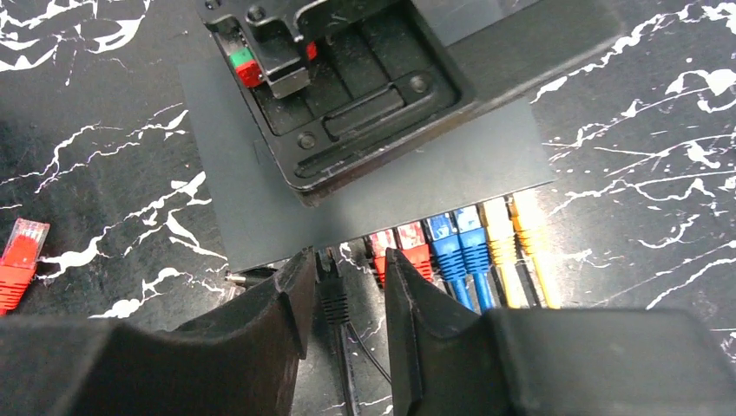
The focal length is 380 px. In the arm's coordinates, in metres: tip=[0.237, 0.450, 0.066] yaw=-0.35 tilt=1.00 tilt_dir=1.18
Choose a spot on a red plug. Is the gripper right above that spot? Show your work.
Red plug: pixel (22, 253)
Spot straight below the gripper: (346, 257)
Gap right in the picture ≈ -0.149 m
Gap up in the picture ≈ 0.002 m
Picture right, in the arm's axes = (cos(yaw), sin(yaw)) = (cos(-0.35), sin(-0.35)) = (0.939, -0.343)
Picture up, in the arm's axes = (-sin(yaw), cos(yaw)) = (0.343, 0.939)
Move = gap right · picture right + gap up · picture up = -0.149 · (0.939, -0.343) + 0.002 · (0.343, 0.939) = (-0.139, 0.053) m
Goal = tip + move = (0.237, 0.450) + (-0.139, 0.053) = (0.098, 0.503) m
Distance to move = √((-0.139)² + 0.053²) = 0.149 m
Lined up (within 0.02 m)? 0.149 ≥ 0.02, so no
